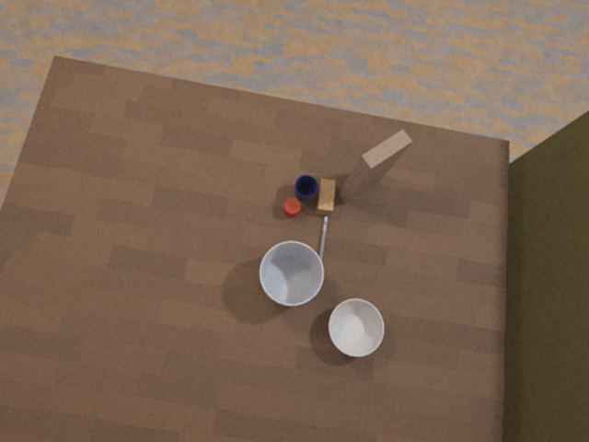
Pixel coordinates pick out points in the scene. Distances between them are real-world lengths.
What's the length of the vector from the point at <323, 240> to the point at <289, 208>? ~4.1 in
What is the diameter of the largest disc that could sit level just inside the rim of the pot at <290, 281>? ~4.7 in
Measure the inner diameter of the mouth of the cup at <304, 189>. ~1.8 in
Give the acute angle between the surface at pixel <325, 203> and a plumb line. ~89°
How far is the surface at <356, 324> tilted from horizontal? ~0°
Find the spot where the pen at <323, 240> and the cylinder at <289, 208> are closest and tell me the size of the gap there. ~2.2 in
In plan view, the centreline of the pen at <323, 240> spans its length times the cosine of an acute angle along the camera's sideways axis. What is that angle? ~82°
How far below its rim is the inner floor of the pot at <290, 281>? ~3.5 in
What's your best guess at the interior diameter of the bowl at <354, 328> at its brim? ~4.2 in
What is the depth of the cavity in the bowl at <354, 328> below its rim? ~1.8 in
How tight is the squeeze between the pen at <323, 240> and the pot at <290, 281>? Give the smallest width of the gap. ~0.8 in
